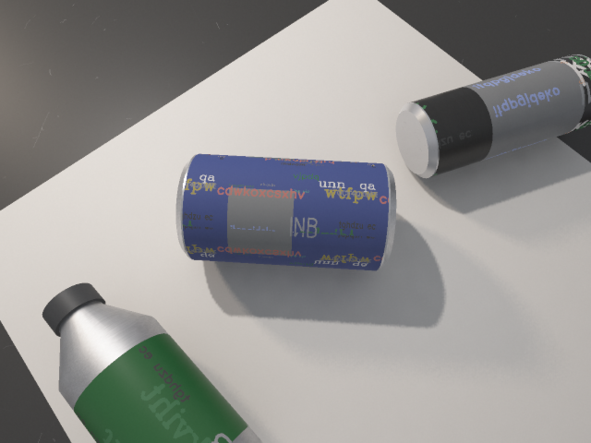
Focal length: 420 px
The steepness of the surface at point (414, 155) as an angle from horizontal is 90°.
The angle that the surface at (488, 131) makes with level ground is 44°.
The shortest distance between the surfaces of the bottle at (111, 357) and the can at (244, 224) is 39 millimetres.
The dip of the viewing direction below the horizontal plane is 67°.
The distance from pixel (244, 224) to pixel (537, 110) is 204 millimetres.
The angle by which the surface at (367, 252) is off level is 61°.
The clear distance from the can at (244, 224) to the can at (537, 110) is 30 millimetres.
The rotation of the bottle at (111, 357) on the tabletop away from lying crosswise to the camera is 45°.
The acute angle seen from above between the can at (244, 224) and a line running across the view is 4°.
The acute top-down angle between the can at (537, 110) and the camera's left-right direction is 19°.
